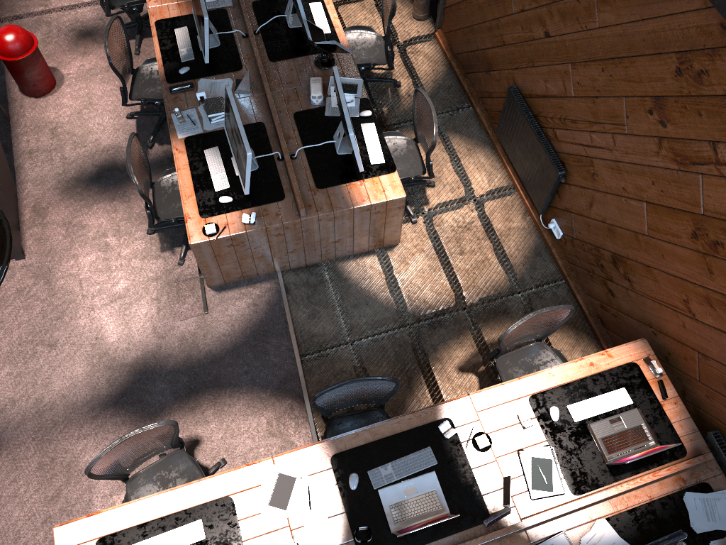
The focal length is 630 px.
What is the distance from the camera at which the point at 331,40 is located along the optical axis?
587 centimetres

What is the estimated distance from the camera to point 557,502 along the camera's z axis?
395 centimetres

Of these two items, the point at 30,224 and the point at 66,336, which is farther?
the point at 30,224

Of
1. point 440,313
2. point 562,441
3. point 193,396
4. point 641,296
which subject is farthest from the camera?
point 440,313

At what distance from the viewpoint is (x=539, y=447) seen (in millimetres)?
4112

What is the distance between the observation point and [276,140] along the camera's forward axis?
529 cm

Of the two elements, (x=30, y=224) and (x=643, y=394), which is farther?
(x=30, y=224)

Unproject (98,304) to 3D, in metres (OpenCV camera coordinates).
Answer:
(-2.25, 0.27, 5.34)

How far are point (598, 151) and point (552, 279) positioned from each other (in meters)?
1.32

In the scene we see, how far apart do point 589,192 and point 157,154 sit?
13.1 feet

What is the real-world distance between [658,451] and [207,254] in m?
3.47

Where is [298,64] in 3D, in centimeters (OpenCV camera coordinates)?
(-58, -189, 572)

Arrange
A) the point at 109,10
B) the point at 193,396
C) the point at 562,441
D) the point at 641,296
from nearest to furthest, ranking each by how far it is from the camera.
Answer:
the point at 562,441 < the point at 641,296 < the point at 193,396 < the point at 109,10

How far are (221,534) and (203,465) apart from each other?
3.21 ft

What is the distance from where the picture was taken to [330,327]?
17.4 feet

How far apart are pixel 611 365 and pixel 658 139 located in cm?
156

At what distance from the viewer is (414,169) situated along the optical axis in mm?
5514

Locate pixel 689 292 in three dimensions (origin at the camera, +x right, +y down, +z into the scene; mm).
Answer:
(2118, 131, 4079)

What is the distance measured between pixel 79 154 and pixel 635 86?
495cm

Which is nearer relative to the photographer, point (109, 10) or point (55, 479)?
point (55, 479)

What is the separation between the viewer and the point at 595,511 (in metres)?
3.93

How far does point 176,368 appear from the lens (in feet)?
16.7

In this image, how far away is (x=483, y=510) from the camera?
391cm
